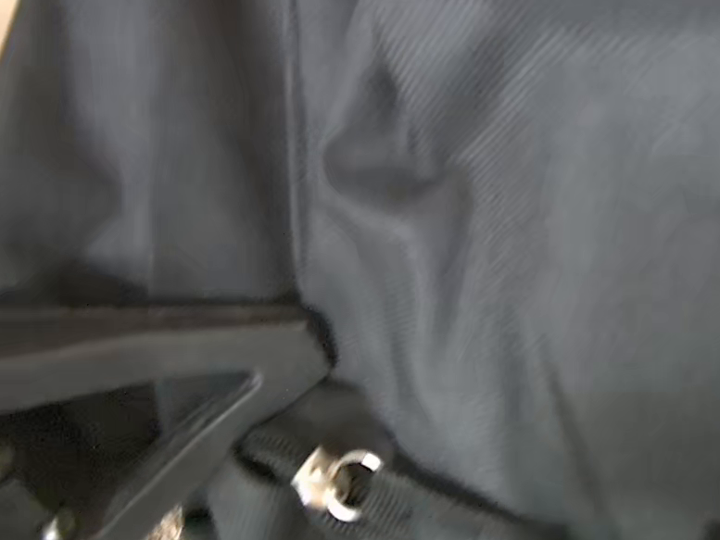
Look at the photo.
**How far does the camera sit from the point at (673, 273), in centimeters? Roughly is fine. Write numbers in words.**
eight centimetres

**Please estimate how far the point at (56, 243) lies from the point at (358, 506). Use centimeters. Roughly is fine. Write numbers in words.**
eight centimetres

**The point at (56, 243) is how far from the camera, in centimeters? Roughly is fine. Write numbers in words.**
sixteen centimetres

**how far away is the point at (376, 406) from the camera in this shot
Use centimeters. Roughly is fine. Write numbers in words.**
fifteen centimetres

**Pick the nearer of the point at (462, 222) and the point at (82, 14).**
the point at (462, 222)

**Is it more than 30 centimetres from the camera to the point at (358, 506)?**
no

